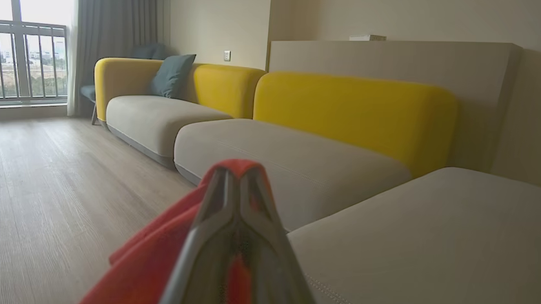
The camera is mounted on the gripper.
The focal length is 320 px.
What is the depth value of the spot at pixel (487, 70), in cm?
144.3 cm
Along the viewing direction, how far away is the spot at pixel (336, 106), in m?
1.662 m
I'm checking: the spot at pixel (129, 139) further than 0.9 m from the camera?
yep
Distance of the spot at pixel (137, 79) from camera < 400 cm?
yep
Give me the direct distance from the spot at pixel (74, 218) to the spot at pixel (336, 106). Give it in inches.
53.1 in
